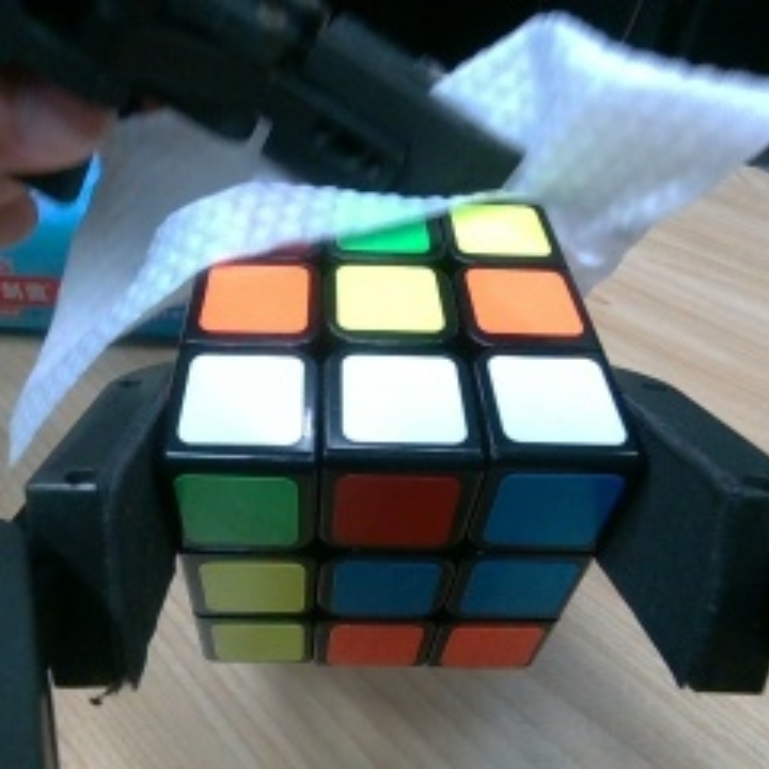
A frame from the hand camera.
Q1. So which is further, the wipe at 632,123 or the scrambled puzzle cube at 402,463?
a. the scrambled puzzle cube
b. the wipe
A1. b

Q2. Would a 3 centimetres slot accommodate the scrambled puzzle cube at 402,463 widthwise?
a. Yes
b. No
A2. b

